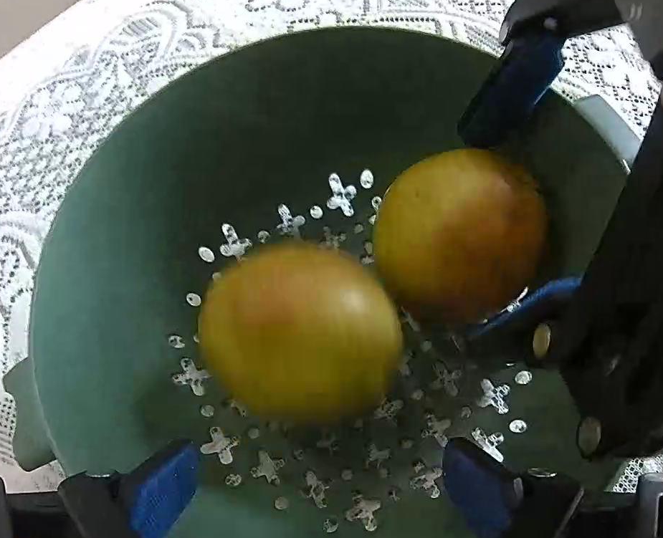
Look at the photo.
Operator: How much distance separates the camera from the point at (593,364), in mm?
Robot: 97 mm
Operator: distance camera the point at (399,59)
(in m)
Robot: 0.191 m
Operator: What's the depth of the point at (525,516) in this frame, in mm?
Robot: 83 mm
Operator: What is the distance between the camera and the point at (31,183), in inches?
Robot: 10.9 in
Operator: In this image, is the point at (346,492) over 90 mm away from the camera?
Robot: yes
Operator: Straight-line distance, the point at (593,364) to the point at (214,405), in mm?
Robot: 153 mm
